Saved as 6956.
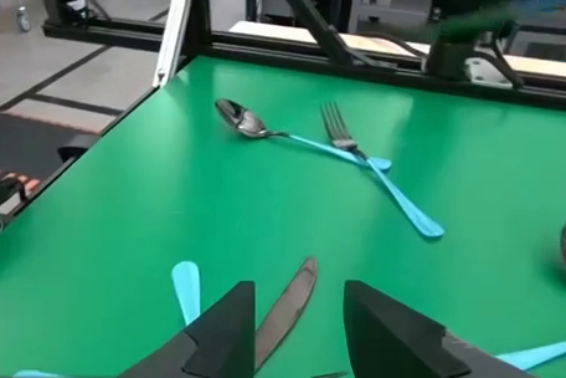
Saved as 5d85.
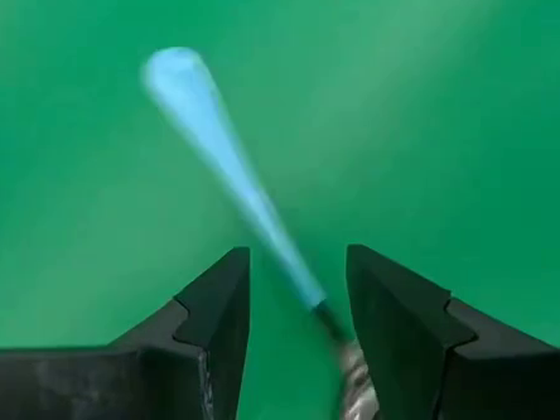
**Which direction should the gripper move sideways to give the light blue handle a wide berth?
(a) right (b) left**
a

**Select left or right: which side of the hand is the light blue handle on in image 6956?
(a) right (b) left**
a

